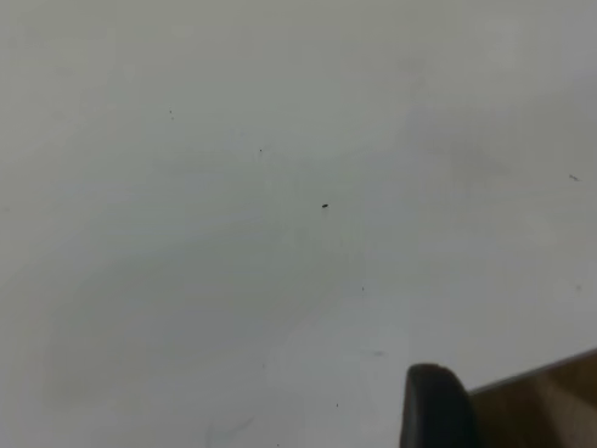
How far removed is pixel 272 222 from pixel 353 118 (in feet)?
0.299

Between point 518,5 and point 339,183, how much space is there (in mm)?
187

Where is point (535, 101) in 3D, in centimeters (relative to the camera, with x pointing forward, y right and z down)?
(50.1, 15.5, -8.0)

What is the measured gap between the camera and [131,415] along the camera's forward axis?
412 millimetres

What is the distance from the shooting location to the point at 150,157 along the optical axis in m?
0.481

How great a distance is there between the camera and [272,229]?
461 mm

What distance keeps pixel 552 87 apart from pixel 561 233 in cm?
10.6

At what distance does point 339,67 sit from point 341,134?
0.171 ft

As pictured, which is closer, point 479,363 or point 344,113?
point 479,363

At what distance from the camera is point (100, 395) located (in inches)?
16.40

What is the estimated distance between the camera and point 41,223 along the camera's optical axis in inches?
18.11

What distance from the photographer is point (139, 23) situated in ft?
1.717

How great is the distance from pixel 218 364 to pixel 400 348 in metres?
0.106

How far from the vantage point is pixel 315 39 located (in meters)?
0.520

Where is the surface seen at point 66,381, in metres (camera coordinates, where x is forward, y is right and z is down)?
(0.420, -0.132, 0.090)

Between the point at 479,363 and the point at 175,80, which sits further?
the point at 175,80

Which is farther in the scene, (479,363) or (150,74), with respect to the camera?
(150,74)

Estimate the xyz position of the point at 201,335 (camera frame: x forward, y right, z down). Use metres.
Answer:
(0.432, -0.057, 0.065)

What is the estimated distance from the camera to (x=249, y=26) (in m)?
0.524

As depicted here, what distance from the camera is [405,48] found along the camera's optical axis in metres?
0.518

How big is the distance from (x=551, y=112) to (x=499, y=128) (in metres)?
0.037
